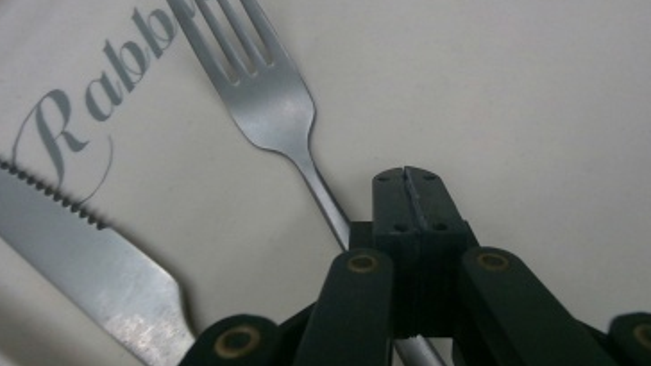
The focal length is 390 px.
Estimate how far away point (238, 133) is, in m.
0.117
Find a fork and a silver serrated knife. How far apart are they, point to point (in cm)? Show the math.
Fork: pixel (260, 86), depth ≈ 11.9 cm
Silver serrated knife: pixel (117, 284), depth ≈ 10.7 cm
Difference across the image ≈ 6.8 cm
Depth difference = 11.9 - 10.7 = 1.2 cm
Straight-line distance = sqrt(difference across the image^2 + depth difference^2) = sqrt(6.8^2 + 1.2^2) = 6.9 cm
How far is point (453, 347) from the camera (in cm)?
7.8
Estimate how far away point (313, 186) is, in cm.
11.4
